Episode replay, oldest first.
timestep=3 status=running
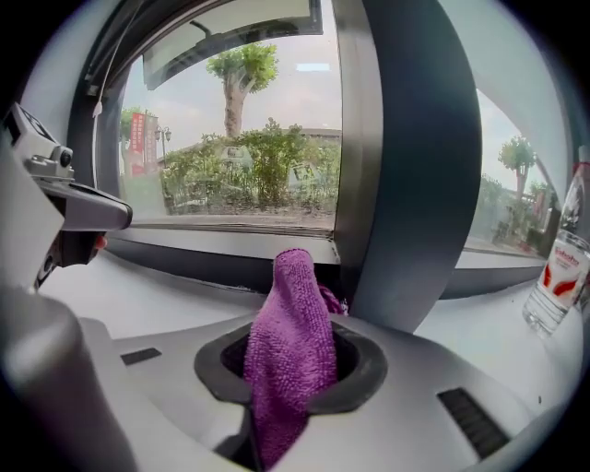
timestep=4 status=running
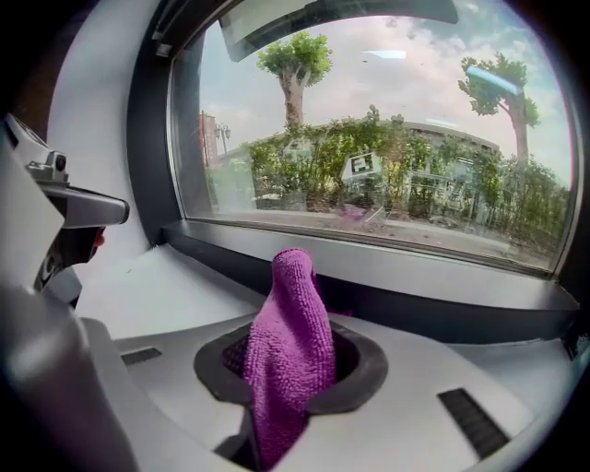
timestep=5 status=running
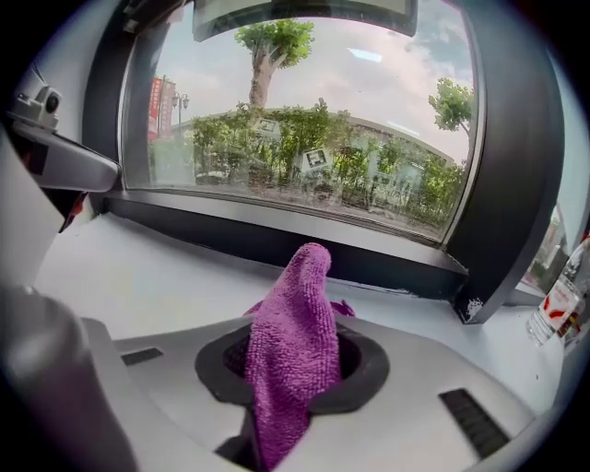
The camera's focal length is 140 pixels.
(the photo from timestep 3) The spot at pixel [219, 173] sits 202 mm from the camera.
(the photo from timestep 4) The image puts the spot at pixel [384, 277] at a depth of 97 mm.
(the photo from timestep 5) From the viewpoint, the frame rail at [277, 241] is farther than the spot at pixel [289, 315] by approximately 75 mm.
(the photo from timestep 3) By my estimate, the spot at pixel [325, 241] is 179 mm from the camera.
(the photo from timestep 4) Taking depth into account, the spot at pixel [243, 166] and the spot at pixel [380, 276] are 256 mm apart.
